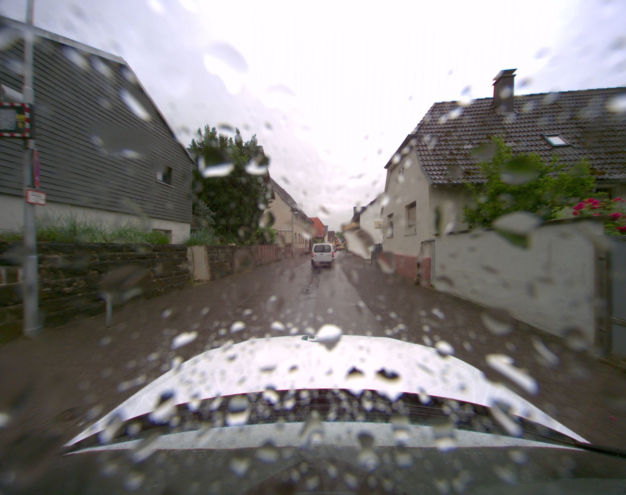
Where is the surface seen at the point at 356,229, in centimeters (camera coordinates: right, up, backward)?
(549, 226, -3319)

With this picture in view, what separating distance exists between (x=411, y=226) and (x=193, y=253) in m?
9.54

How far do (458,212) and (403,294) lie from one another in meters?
3.63

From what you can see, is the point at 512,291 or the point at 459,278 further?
the point at 459,278

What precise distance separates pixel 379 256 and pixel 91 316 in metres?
15.2

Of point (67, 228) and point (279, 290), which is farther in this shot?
point (279, 290)

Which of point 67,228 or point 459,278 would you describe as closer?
point 67,228

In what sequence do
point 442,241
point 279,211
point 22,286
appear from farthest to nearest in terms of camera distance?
point 279,211, point 442,241, point 22,286

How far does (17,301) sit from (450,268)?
9.13 m

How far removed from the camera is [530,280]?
4185mm

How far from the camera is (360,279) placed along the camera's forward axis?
34.7 feet

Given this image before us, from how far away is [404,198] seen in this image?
36.1 ft

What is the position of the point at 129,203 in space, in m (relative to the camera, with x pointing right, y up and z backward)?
(-5.82, 1.30, -7.26)

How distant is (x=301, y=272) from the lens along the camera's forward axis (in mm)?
13917

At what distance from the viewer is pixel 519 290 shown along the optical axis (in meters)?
4.41

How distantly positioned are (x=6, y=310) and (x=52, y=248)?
3.56 feet

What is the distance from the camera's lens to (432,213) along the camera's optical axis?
8.29 metres

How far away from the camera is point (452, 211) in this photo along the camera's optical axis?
8175 mm

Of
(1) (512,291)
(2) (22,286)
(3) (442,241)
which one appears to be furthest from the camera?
(3) (442,241)

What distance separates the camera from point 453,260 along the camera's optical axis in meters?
6.75

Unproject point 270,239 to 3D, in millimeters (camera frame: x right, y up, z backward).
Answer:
(-3800, 522, -18941)

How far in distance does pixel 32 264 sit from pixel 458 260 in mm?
8683

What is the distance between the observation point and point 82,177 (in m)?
5.87
